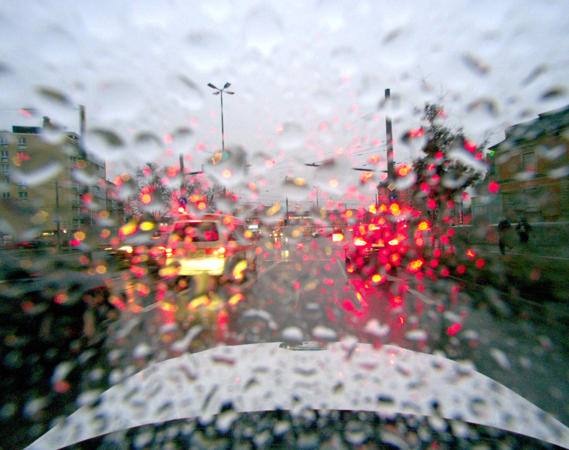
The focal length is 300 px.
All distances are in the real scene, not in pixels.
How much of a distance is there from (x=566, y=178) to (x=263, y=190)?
31601 mm

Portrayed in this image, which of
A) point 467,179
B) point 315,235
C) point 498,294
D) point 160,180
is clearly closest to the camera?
point 498,294

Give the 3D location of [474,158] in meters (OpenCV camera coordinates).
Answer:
(7.00, -2.40, 10.58)

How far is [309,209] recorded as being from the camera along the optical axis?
67472 mm

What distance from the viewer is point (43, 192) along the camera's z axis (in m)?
63.1

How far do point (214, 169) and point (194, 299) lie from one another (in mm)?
12511

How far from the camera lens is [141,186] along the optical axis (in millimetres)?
18696

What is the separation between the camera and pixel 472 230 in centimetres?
2174

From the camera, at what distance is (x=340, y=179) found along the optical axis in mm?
20208

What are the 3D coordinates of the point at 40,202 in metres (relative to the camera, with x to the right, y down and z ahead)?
(-49.45, -4.39, 62.78)

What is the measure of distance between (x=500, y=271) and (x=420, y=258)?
647cm

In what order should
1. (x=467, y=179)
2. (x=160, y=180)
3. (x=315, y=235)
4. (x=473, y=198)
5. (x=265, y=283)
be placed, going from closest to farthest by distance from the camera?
(x=265, y=283), (x=467, y=179), (x=160, y=180), (x=473, y=198), (x=315, y=235)

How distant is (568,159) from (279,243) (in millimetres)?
50348

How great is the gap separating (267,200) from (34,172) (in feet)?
216

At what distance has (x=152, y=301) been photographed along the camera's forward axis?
8.46 meters

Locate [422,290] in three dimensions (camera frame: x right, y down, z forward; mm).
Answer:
(3402, 1603, 7120)

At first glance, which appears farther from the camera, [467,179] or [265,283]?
[467,179]

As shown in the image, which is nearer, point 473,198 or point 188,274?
point 188,274

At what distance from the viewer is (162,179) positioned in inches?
751

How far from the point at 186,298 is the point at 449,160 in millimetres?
10363

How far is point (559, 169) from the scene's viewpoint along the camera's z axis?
29457 millimetres

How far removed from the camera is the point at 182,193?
64.1 feet

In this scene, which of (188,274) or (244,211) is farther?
(244,211)
